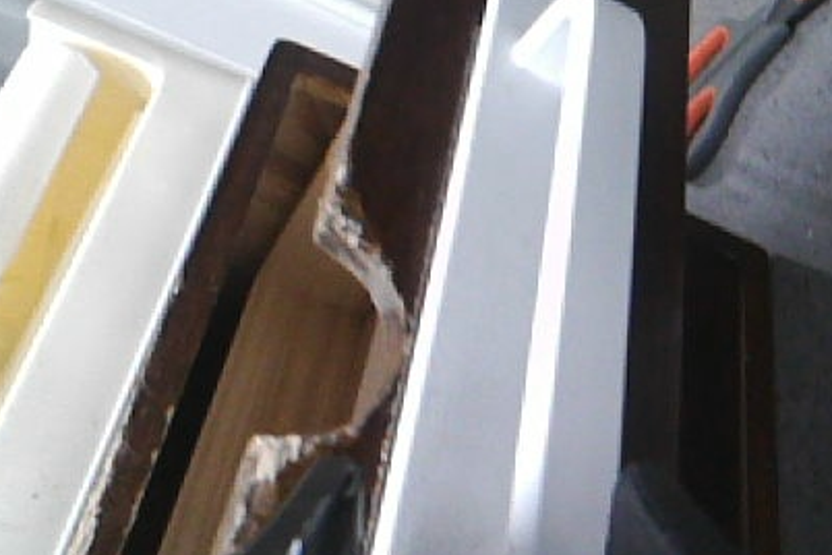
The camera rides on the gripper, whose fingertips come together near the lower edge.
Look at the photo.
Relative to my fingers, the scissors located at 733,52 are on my right.
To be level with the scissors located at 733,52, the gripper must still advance 15.3 inches.
